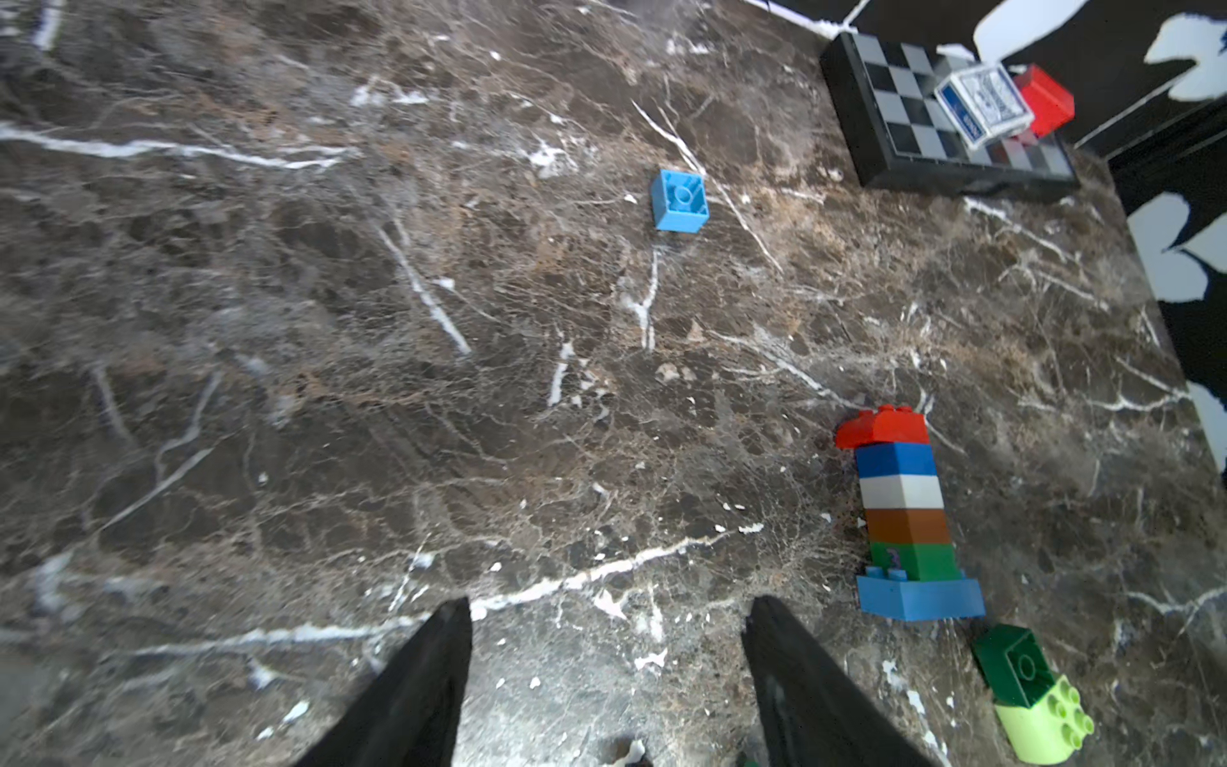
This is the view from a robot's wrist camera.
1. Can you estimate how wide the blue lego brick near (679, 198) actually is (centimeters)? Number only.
4.0
